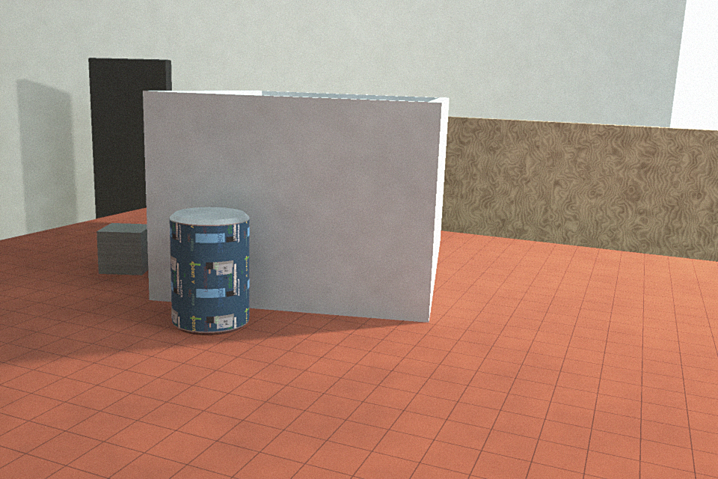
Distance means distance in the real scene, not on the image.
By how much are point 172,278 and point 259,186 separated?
12.7 cm

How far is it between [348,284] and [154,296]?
8.36 inches

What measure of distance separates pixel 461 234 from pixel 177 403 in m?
0.71

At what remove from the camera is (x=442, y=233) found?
114.9 centimetres

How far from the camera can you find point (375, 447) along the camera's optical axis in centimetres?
45.7

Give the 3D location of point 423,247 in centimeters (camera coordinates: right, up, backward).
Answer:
(6.4, -0.8, -69.1)

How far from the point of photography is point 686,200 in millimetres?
1158

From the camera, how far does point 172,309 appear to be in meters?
0.66

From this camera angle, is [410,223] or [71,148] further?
[71,148]

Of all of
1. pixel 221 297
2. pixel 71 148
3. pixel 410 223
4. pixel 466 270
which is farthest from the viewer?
pixel 71 148

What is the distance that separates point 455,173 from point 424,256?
63.2 cm

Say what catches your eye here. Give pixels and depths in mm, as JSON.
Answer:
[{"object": "cube", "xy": [123, 249], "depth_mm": 832}]

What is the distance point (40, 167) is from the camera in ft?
12.15

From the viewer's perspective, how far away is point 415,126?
0.67m

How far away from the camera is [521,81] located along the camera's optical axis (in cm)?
489.2

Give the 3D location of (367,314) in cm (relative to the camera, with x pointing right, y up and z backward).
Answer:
(0.9, -7.7, -71.4)

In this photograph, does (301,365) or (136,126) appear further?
(136,126)

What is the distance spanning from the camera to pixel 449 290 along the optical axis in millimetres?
824
